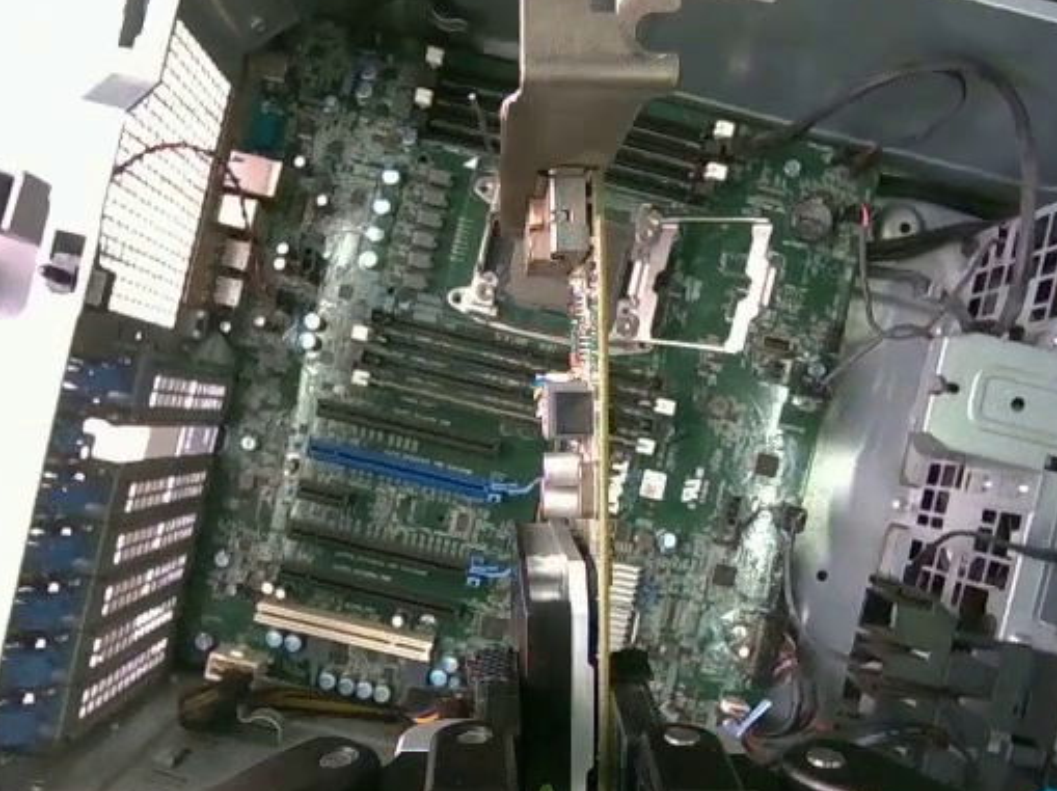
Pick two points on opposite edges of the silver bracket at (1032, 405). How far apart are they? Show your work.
Actual size ≈ 4.8 cm
Opposite edges: (1019, 465), (1045, 350)
Size in pixels = sqrt((1045 - 1019)^2 + (465 - 350)^2) = 118 px
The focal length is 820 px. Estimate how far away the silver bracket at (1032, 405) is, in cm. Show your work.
Distance from the camera = focal length * actual size / size in pixels = 820 * 4.8 / 118 = 33.4 cm
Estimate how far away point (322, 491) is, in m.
0.397
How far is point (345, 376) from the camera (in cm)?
39.9
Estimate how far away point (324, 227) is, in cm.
39.9
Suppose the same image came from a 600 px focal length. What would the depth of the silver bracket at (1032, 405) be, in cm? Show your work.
Distance from the camera = focal length * actual size / size in pixels = 600 * 4.8 / 118 = 24.4 cm
